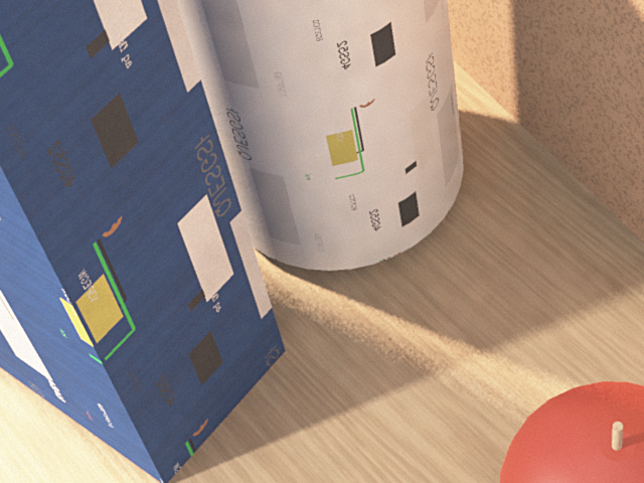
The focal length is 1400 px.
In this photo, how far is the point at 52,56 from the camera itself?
301 millimetres

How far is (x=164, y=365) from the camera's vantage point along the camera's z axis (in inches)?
15.47

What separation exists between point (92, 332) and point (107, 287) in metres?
0.013

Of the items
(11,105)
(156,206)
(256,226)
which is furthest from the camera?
(256,226)

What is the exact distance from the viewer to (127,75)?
1.061ft

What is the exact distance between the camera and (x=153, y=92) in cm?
33.4

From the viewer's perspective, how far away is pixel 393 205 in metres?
0.437

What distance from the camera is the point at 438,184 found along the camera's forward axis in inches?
17.61

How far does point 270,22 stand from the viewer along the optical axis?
36.7 cm

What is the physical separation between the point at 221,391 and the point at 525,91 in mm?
145

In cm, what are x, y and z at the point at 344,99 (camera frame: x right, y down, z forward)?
(0.6, -4.0, 39.3)

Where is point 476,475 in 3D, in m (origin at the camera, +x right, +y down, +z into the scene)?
(0.045, 0.069, 0.412)

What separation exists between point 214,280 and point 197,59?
0.203 feet

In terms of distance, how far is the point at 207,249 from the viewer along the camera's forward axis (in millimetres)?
383

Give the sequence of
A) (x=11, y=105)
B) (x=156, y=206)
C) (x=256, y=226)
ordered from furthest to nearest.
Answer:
(x=256, y=226) → (x=156, y=206) → (x=11, y=105)

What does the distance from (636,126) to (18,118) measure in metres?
0.195

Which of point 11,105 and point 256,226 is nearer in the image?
point 11,105

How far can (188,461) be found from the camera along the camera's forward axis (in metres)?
0.429

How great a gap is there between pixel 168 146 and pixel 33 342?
8.7cm

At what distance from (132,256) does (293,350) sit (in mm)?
103

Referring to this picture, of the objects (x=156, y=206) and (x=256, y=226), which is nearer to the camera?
(x=156, y=206)

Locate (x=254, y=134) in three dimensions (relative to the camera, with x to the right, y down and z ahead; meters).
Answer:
(-0.020, -0.031, 0.408)
